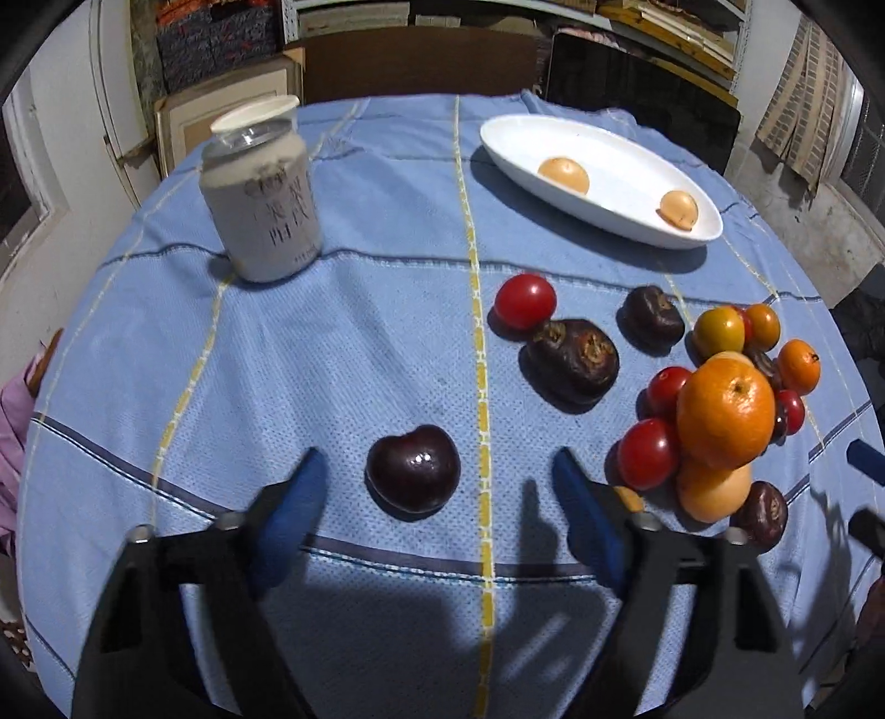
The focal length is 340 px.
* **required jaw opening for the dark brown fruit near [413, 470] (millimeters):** 33
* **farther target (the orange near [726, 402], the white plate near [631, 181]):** white plate
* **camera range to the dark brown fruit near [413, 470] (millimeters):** 110
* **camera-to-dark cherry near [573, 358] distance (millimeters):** 141
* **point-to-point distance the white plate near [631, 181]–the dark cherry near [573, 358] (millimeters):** 305
